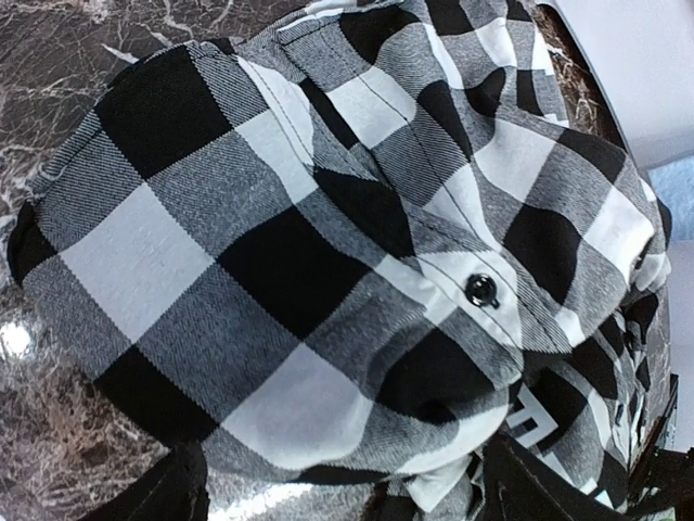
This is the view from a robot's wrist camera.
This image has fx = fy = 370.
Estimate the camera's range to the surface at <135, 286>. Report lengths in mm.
~108 millimeters
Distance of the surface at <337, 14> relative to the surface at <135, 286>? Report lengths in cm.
~16 centimeters
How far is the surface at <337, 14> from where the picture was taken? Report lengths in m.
~0.17 meters
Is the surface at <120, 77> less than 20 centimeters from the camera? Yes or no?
yes
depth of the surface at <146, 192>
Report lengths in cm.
~11 centimeters
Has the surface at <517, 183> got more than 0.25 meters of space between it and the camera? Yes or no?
no
